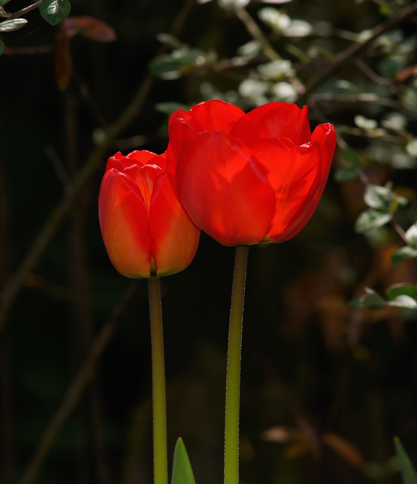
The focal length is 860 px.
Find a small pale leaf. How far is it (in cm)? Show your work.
Location: (371, 220)
Edges: (355, 225), (392, 214)
Apparent span = sqrt((392 - 355)^2 + (225 - 214)^2) = 39 px
Physical span: about 2.2 cm
Depth = focal length * physical span / apparent span = 860 * 2.2 / 39 = 48.5 cm
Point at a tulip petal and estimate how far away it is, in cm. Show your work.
Location: (319, 183)
Edges: (290, 238), (332, 124)
Apparent span = sqrt((332 - 290)^2 + (238 - 124)^2) = 121 px
Physical span: about 5.0 cm
Depth = focal length * physical span / apparent span = 860 * 5.0 / 121 = 35.5 cm
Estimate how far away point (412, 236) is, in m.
0.466
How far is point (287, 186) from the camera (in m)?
0.351
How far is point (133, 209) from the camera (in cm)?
36.1
